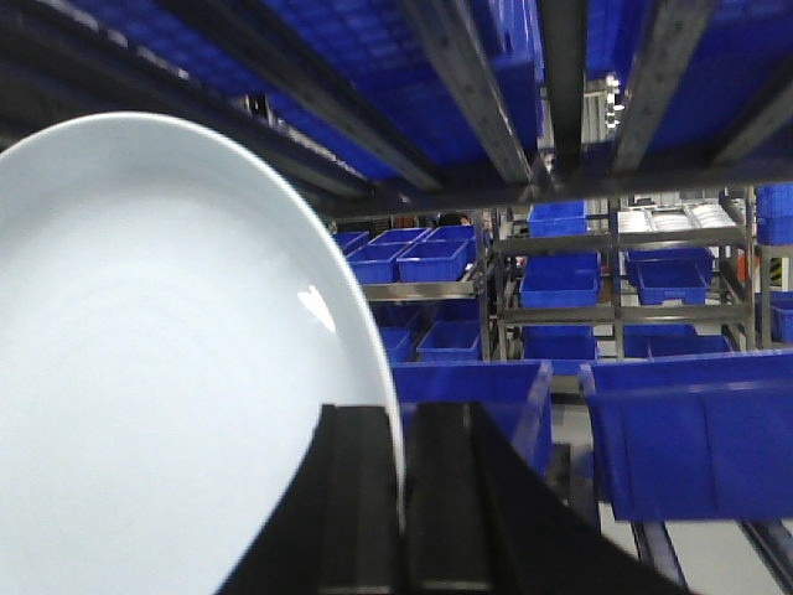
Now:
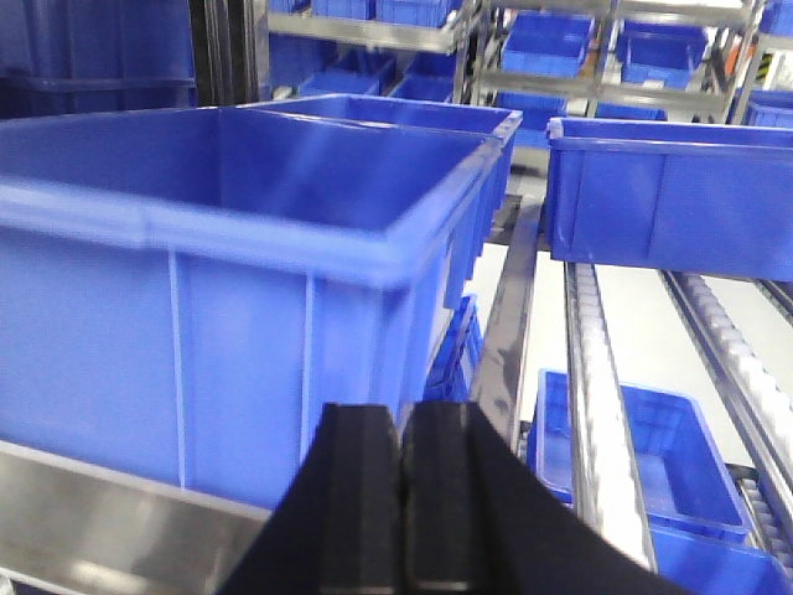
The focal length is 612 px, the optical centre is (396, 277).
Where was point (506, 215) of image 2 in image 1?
[557, 465]
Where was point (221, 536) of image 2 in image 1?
out of view
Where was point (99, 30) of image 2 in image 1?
hidden
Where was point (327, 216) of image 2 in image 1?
hidden
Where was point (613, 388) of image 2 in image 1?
out of view
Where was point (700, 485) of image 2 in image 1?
out of view
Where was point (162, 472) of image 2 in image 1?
out of view
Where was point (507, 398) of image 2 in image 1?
out of view
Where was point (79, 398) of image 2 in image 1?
out of view
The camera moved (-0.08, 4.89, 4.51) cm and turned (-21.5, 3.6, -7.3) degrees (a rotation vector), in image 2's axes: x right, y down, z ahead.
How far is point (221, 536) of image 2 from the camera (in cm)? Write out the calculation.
Same point in image 1: out of view, so can't triangulate
Depth by eye ≈ 31.0 cm
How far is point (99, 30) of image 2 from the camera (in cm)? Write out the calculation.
Same point in image 1: hidden, so can't triangulate
Depth by eye ≈ 86.4 cm
